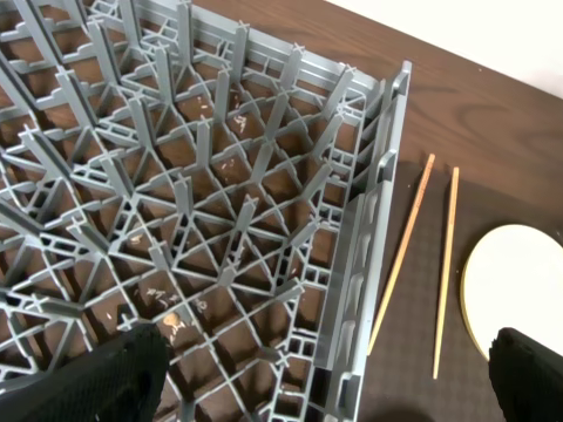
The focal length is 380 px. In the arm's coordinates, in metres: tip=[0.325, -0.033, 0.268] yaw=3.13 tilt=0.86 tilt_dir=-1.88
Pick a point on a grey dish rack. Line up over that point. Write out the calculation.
Grey dish rack: pixel (184, 201)
Going straight down, the gripper lands at: (225, 349)
Offset right in the picture ≈ -0.048 m
Offset up in the picture ≈ 0.116 m
Picture right, in the arm's axes = (cos(yaw), sin(yaw)) = (cos(3.13), sin(3.13)) = (-1.000, 0.012)
Picture up, in the arm's axes = (-sin(yaw), cos(yaw)) = (-0.012, -1.000)
Move = offset right × picture right + offset up × picture up = -0.048 × (-1.000, 0.012) + 0.116 × (-0.012, -1.000) = (0.047, -0.117) m
Target = tip + move = (0.325, -0.033) + (0.047, -0.117) = (0.372, -0.150) m
Distance to move = √(0.047² + (-0.117)²) = 0.126 m
Lined up before the move (within 0.02 m)? 0.126 ≥ 0.02, so no
